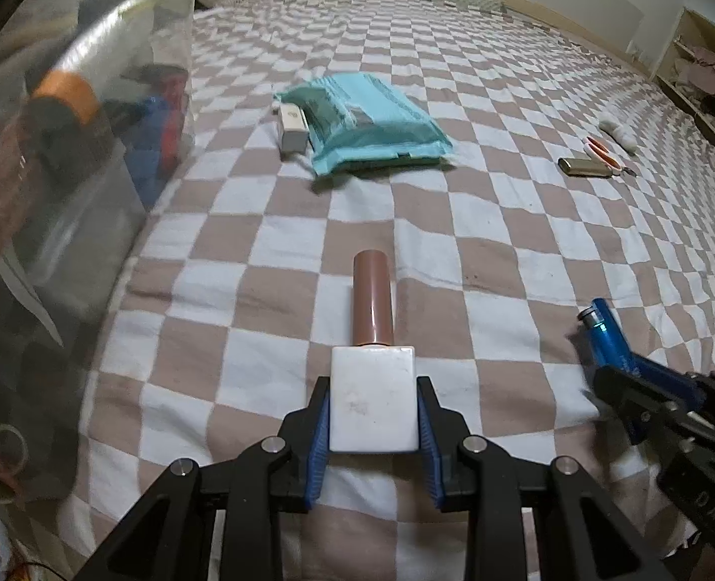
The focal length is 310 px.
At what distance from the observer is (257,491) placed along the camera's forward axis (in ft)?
0.192

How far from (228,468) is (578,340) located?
17.6cm

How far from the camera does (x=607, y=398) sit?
0.106 m

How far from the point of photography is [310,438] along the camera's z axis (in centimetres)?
8.2

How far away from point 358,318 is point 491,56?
1.746 ft

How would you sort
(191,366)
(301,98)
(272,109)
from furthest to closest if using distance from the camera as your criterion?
1. (272,109)
2. (301,98)
3. (191,366)

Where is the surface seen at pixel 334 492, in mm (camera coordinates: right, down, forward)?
(-10, 79, 102)

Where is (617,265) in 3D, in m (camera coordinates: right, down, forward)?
(0.195, -0.022, 0.172)

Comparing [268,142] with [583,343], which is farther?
[268,142]

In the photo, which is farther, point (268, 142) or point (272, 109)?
point (272, 109)

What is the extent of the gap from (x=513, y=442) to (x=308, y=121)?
250 mm

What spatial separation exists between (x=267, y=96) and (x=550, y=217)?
0.953 ft

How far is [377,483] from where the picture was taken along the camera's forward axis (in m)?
0.105

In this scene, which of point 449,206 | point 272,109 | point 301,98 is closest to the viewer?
point 449,206

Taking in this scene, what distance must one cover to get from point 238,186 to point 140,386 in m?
0.141

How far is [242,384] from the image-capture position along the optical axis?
12.5 cm

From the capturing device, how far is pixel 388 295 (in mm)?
131

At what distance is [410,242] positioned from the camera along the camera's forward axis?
0.170 meters

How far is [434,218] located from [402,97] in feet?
0.397

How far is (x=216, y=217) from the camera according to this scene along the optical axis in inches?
7.00

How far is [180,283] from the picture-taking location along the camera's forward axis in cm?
15.0

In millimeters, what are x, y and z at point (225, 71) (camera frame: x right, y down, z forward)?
(-179, -297, 311)

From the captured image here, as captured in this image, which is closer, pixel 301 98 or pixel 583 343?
pixel 583 343
